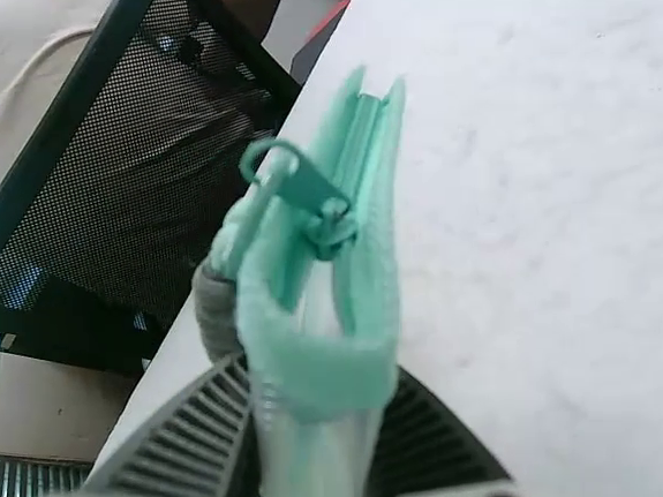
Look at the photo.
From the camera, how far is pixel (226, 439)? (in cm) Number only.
9.4

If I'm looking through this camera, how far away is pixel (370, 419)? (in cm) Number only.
10.0

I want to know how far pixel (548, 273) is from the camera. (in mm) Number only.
198

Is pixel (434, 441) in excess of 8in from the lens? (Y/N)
N

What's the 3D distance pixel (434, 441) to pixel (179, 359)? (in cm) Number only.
37.1

